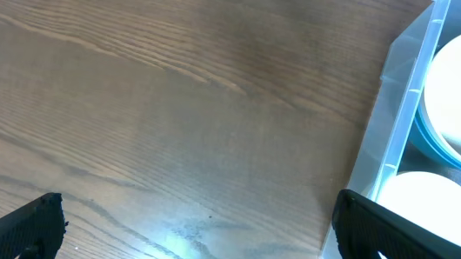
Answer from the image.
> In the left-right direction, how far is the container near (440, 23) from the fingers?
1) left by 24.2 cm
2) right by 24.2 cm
2
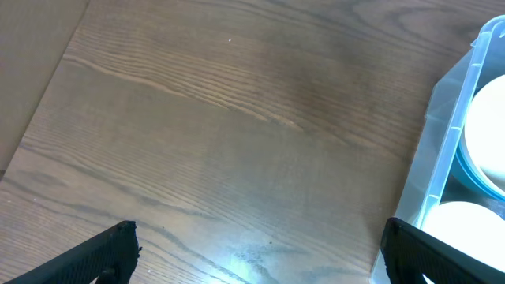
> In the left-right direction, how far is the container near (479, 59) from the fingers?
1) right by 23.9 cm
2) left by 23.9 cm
1
